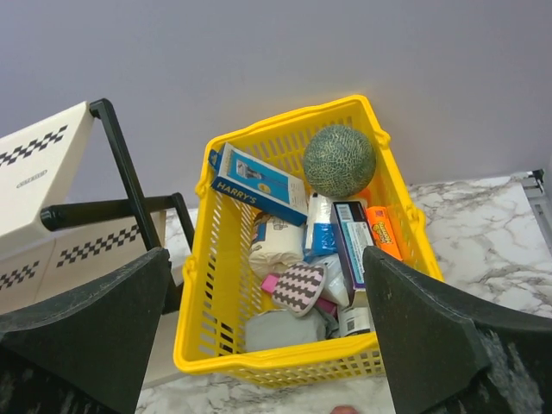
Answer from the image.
range to the point at (201, 313) = 18.0 inches
camera-to-point at (474, 25) distance = 19.9 inches
closest between the point at (477, 337) and the point at (69, 146) = The point at (477, 337)
